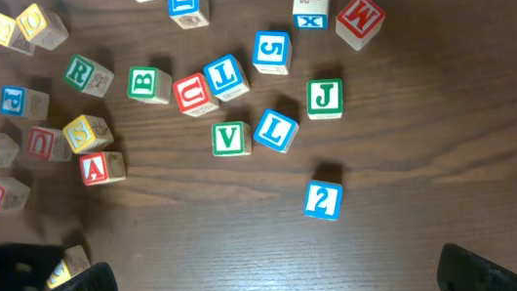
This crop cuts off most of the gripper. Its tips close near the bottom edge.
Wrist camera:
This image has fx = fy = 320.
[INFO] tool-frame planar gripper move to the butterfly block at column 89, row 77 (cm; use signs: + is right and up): [-18, 2]
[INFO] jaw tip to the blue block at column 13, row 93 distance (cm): 38
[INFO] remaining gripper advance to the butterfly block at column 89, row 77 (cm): 25
